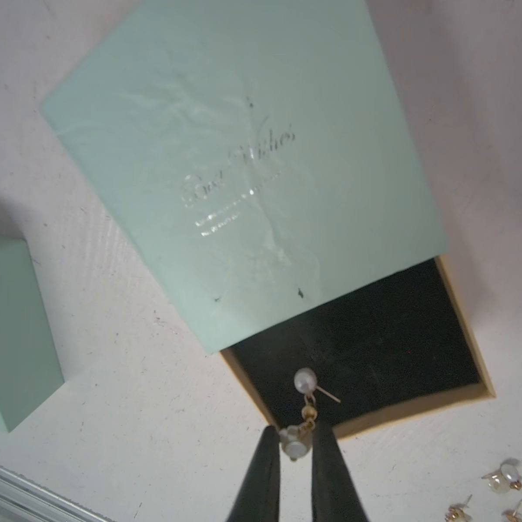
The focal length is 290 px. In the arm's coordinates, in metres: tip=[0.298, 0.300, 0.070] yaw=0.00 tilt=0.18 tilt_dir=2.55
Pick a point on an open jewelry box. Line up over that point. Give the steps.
Open jewelry box: at (247, 181)
Where the gripper would land: (291, 362)
Gap right in the image: about -0.015 m
Gap up in the image: about 0.073 m
Image right, in the arm's axes = (cos(yaw), sin(yaw)) = (cos(0.00), sin(0.00)) = (1.000, 0.000)
Image up, in the arm's axes = (-sin(yaw), cos(yaw)) = (0.000, 1.000)
Move = gap right * image right + gap up * image up = -0.015 * (1.000, 0.000) + 0.073 * (0.000, 1.000) = (-0.015, 0.073) m
New position = tip + move = (0.298, 0.300) + (-0.015, 0.073) = (0.283, 0.373) m
Distance to move = sqrt((-0.015)^2 + 0.073^2) = 0.075 m
Lined up before moving (within 0.02 m)? 0.075 >= 0.02, so no
